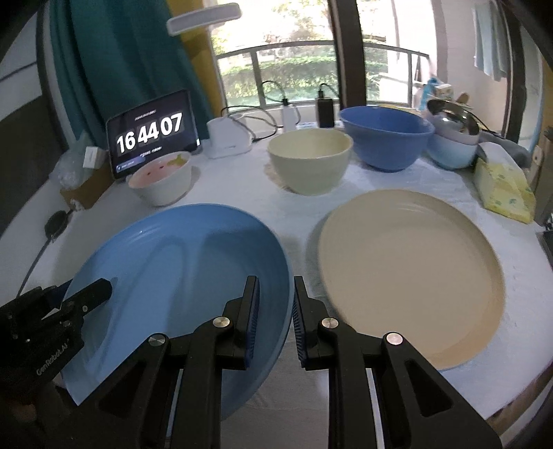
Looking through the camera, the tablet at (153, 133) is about 42 cm away.
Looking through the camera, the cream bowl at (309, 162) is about 23 cm away.
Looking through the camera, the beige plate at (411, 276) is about 17 cm away.
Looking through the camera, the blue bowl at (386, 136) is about 24 cm away.
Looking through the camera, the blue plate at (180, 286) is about 16 cm away.
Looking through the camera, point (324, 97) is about 38 cm away.
